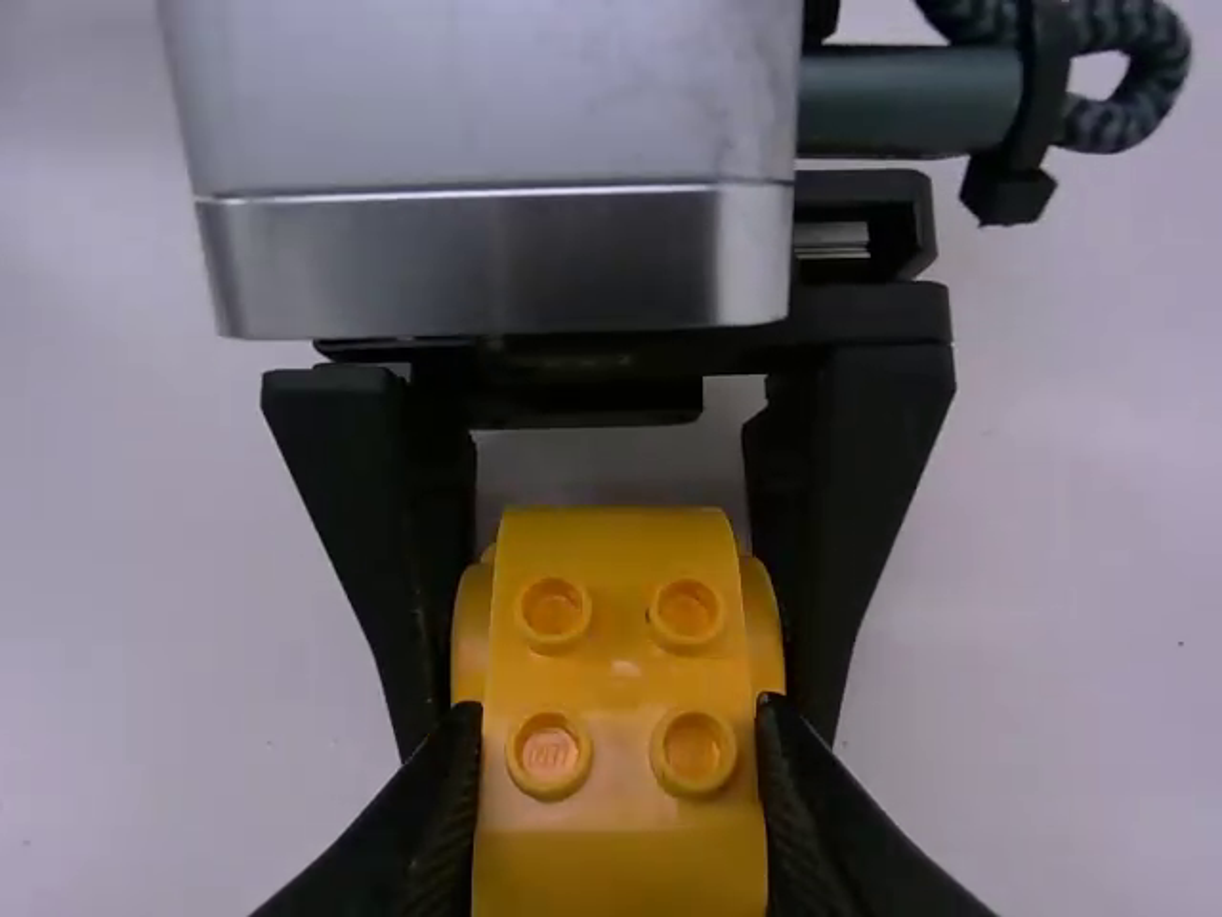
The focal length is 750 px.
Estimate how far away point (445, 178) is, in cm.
6.7
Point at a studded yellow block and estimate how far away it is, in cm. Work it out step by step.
Pixel: (617, 631)
Endpoints: (485, 712), (753, 712)
Apparent span = 753 - 485 = 268 px
Physical span: about 3.2 cm
Distance from the camera = focal length * physical span / apparent span = 750 * 3.2 / 268 = 9.0 cm
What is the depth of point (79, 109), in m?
0.269
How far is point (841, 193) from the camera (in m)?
0.107
